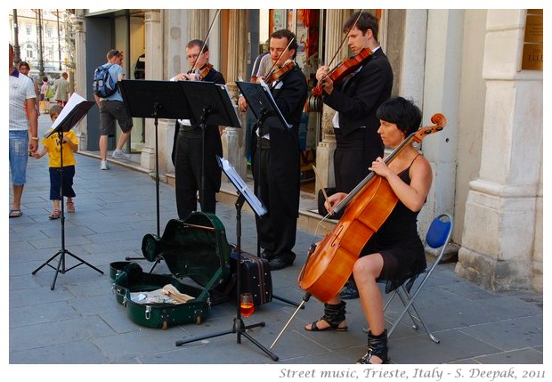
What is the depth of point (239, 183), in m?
3.895
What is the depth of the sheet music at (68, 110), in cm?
553.5
